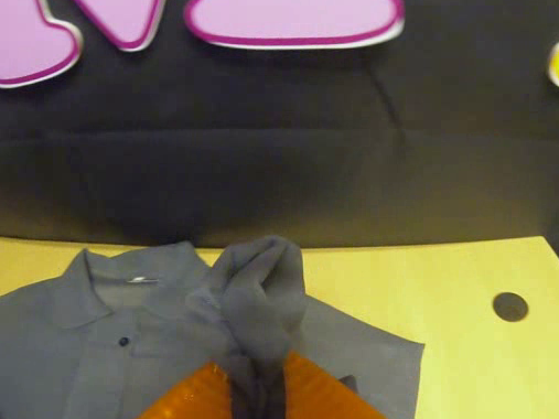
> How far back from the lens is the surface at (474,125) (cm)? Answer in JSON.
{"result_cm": 17.4}
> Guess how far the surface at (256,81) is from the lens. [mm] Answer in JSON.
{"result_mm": 151}
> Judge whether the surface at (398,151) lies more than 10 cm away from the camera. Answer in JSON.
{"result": true}
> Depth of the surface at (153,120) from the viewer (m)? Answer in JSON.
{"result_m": 0.168}
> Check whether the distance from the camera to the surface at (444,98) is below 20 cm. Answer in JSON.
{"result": true}
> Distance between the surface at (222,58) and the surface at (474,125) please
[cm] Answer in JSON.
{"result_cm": 14.2}
